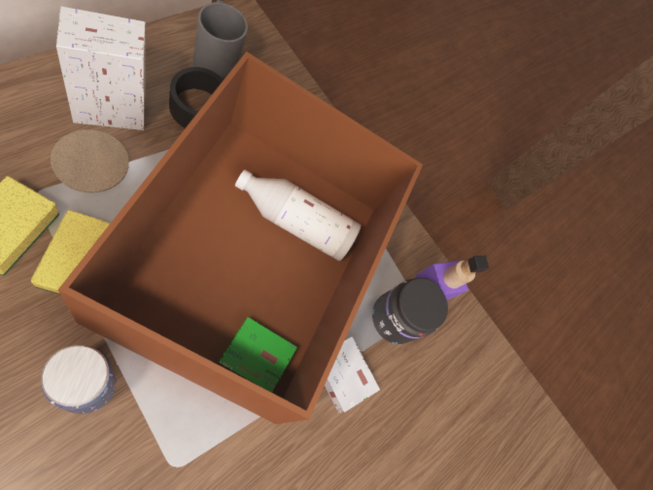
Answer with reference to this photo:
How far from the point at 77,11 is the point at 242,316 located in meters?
0.45

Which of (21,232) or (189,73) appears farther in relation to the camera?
(189,73)

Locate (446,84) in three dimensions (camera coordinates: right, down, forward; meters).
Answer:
(0.546, -0.732, 2.264)

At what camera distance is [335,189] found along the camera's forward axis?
2.904 feet

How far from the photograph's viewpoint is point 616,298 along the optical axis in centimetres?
215.3

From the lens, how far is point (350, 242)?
783 millimetres

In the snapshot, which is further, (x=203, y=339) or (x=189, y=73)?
(x=189, y=73)

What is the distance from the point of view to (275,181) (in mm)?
784

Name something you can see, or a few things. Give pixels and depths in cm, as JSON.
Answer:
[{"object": "jar", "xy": [79, 379], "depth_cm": 56.2}, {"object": "box", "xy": [103, 68], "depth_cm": 67.4}, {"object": "cylinder", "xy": [456, 276], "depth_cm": 78.3}, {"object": "bottle", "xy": [301, 214], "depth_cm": 77.4}]

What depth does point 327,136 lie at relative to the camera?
2.569 ft

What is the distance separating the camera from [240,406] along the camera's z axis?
2.352ft

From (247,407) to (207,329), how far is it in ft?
0.41

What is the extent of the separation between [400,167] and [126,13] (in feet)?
2.12

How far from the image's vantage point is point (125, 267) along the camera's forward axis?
2.400ft

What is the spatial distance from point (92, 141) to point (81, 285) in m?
0.29

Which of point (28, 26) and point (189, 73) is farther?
point (28, 26)

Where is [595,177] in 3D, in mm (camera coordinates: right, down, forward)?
(1310, -329, 2378)

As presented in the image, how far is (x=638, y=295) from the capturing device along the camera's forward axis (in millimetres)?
2205
